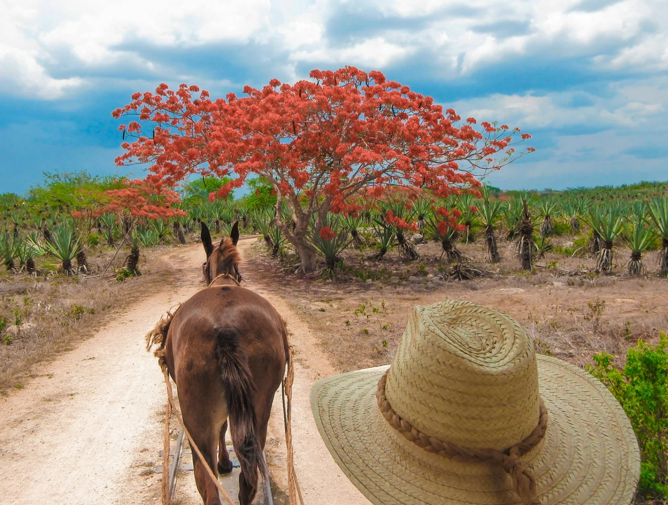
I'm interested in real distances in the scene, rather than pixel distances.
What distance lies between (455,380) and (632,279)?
451 inches

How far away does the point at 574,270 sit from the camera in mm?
12055

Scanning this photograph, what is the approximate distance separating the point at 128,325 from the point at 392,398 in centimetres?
812

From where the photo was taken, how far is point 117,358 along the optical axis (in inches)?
271

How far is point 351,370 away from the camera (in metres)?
6.19

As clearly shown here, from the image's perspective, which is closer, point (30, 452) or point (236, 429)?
point (236, 429)

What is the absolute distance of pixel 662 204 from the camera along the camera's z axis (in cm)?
1091

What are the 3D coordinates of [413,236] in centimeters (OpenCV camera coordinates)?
(325, -65, 1877)

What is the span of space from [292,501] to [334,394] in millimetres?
671

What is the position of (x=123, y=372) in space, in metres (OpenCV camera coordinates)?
(-2.90, 1.65, 6.33)

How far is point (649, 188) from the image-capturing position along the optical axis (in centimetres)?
4722

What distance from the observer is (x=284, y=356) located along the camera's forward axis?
10.1 feet

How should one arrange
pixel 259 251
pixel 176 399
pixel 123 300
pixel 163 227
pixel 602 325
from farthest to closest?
pixel 163 227
pixel 259 251
pixel 123 300
pixel 602 325
pixel 176 399

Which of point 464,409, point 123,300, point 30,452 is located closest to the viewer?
point 464,409

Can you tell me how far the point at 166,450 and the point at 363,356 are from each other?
405 cm

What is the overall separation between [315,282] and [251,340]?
10.6 metres

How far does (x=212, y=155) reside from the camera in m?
12.8

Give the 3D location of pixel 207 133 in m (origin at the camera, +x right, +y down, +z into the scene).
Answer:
(-3.99, -3.75, 14.50)

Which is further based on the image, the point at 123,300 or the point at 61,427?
the point at 123,300

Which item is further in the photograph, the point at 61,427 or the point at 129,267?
the point at 129,267

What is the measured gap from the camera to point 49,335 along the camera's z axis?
25.2 feet

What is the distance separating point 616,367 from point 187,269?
13.6 meters

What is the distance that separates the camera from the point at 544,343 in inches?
230
